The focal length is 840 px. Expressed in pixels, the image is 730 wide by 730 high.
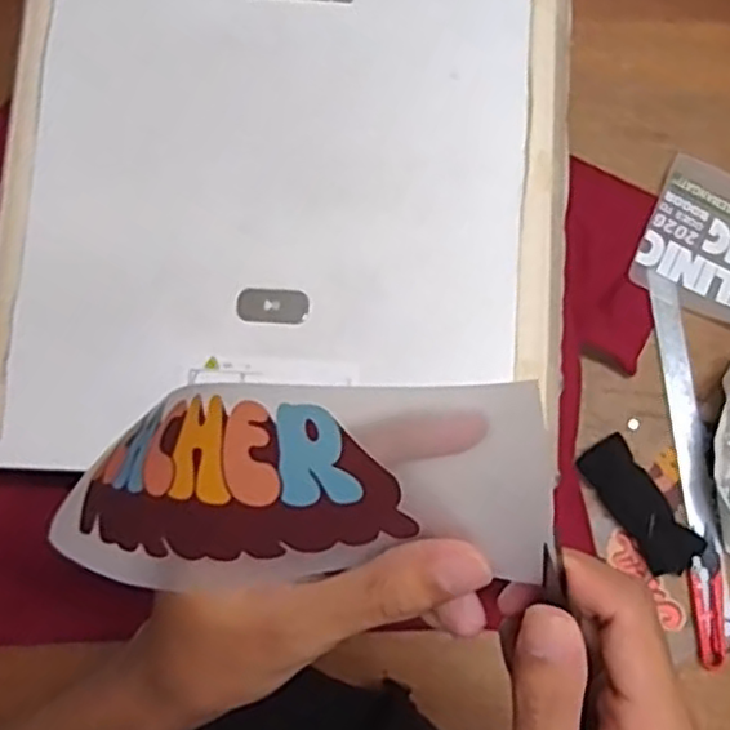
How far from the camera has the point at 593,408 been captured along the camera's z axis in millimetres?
738

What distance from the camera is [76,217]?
62.0cm

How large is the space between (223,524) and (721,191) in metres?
0.688

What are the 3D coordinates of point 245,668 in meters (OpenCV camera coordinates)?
(-0.035, 0.091, 0.253)

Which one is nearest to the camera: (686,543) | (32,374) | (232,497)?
(232,497)

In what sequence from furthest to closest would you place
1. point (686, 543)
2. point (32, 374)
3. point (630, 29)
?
point (630, 29), point (686, 543), point (32, 374)

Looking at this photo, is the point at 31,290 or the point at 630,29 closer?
the point at 31,290

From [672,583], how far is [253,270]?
1.447 feet

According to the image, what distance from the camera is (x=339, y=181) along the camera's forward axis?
61.3 cm

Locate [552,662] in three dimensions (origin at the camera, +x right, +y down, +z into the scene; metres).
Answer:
(0.052, 0.082, 0.227)

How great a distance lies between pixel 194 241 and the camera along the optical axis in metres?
0.612

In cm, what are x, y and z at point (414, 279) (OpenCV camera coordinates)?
(3.6, -5.9, 59.0)

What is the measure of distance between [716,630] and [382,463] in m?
0.586

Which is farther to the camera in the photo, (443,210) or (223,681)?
(443,210)

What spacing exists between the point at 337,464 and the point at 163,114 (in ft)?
1.560

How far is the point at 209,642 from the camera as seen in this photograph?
0.835ft

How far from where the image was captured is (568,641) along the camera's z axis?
0.740 ft

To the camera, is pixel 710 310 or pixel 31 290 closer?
pixel 31 290

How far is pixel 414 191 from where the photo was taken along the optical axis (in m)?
0.605

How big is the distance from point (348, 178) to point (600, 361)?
0.962 feet

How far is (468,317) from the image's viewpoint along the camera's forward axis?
58.3cm

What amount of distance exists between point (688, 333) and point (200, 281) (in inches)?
17.37

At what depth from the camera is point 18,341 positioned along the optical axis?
60.2cm
